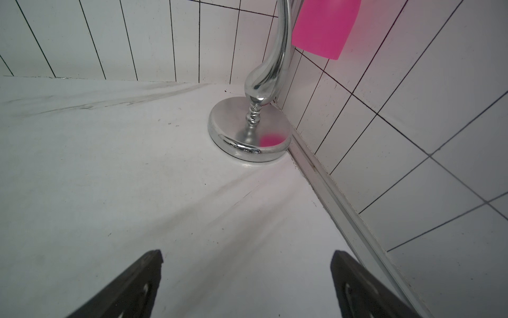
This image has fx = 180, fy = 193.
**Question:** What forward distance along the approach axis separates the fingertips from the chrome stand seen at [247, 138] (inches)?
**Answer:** 7.9 in

